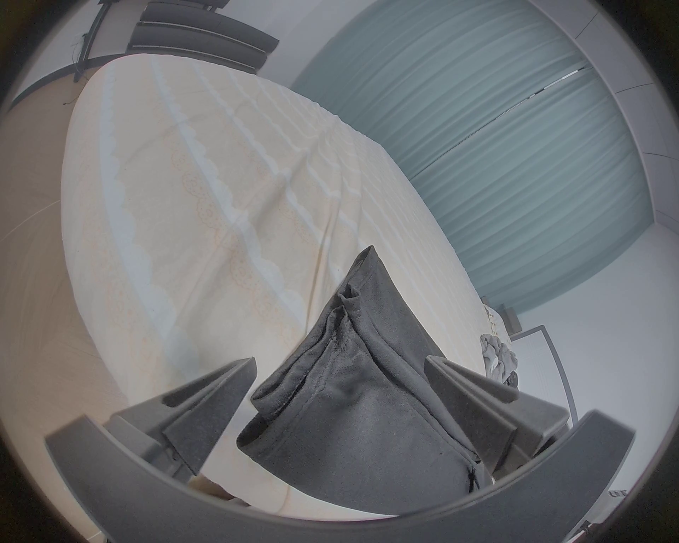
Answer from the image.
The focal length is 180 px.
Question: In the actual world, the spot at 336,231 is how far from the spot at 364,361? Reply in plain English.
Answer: Measured in 3D, the distance from the spot at 336,231 to the spot at 364,361 is 14.3cm.

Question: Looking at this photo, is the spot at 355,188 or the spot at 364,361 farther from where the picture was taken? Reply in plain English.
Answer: Depth comparison of the spot at 355,188 and the spot at 364,361: the farther is the spot at 355,188.

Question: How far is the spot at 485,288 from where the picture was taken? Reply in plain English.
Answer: The distance from the camera to the spot at 485,288 is 148.4cm.

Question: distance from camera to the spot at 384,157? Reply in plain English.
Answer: From where the picture was taken, the spot at 384,157 is about 88.0cm away.

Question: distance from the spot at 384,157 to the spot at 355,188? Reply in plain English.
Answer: The segment joining the spot at 384,157 and the spot at 355,188 has a length of 77.9cm.

